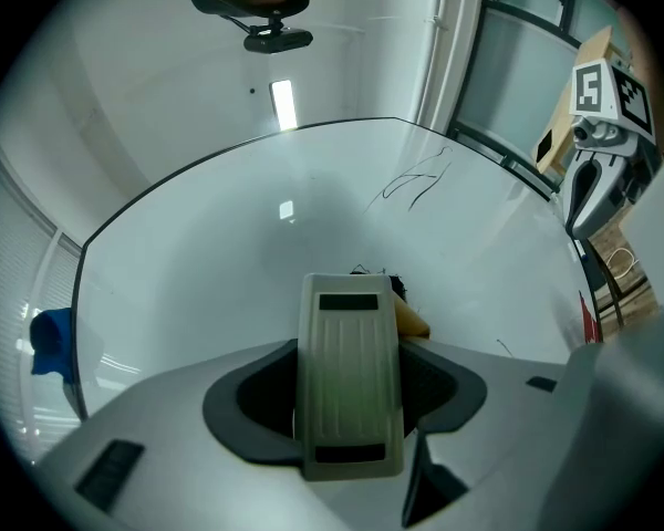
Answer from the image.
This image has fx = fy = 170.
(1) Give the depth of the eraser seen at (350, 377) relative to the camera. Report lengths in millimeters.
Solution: The depth is 84 millimeters.
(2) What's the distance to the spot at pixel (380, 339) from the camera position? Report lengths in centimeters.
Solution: It's 9.4 centimeters away.
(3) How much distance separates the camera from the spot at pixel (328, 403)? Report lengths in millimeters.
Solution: Somewhere near 78 millimeters.
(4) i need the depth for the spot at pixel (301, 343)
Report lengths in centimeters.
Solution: I'd estimate 9.4 centimeters.
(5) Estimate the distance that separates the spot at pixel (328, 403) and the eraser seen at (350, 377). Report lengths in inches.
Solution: Roughly 0.7 inches in a straight line.
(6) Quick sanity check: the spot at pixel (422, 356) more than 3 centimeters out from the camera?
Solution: Yep
